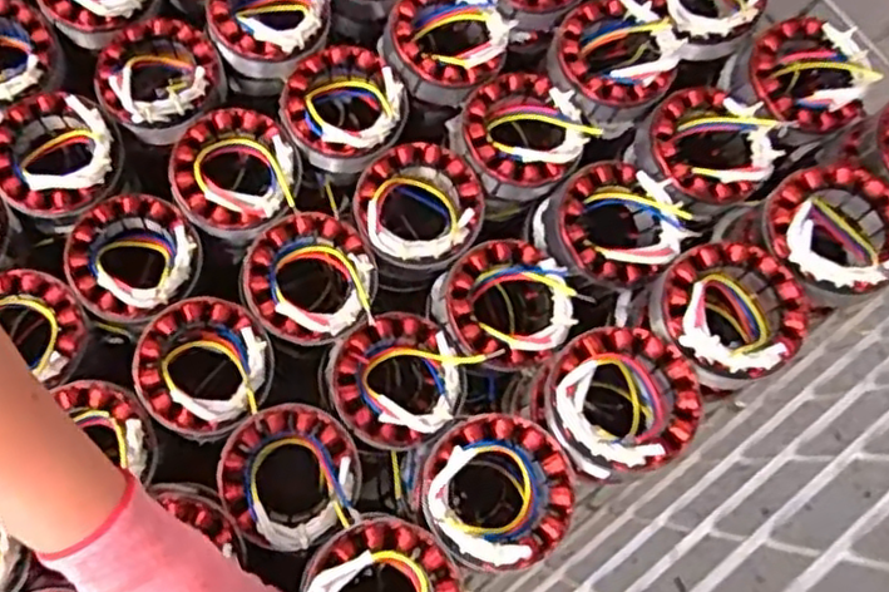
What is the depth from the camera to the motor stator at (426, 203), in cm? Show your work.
Edges: (415, 141), (415, 281)
Physical size across the line of sight ≈ 9.6 cm
Size in the image = 281 - 141 = 140 px
Focal length ≈ 810 px
Distance = focal length * physical size / size in the image = 810 * 9.6 / 140 = 55.5 cm
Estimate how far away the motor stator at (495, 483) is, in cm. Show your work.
Edges: (414, 492), (576, 492)
Physical size across the line of sight ≈ 9.5 cm
Size in the image = 576 - 414 = 162 px
Distance = focal length * physical size / size in the image = 810 * 9.5 / 162 = 47.5 cm
